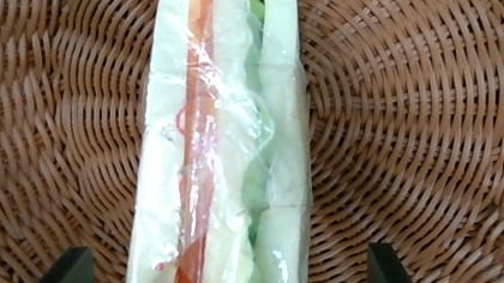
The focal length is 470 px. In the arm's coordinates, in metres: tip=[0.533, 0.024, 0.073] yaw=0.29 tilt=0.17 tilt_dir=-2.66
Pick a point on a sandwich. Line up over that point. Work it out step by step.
Sandwich: at (223, 160)
Where the gripper would land: (227, 229)
Gap right in the image ≈ 0.006 m
Gap up in the image ≈ 0.036 m
Image right, in the arm's axes = (cos(yaw), sin(yaw)) = (cos(0.29), sin(0.29)) = (0.958, 0.286)
Image up, in the arm's axes = (-sin(yaw), cos(yaw)) = (-0.286, 0.958)
Move = gap right × image right + gap up × image up = 0.006 × (0.958, 0.286) + 0.036 × (-0.286, 0.958) = (-0.005, 0.036) m
New position = tip + move = (0.533, 0.024) + (-0.005, 0.036) = (0.528, 0.060) m
Length of the move = √((-0.005)² + 0.036²) = 0.036 m
Lined up before moving (within 0.02 m)? 0.036 ≥ 0.02, so no
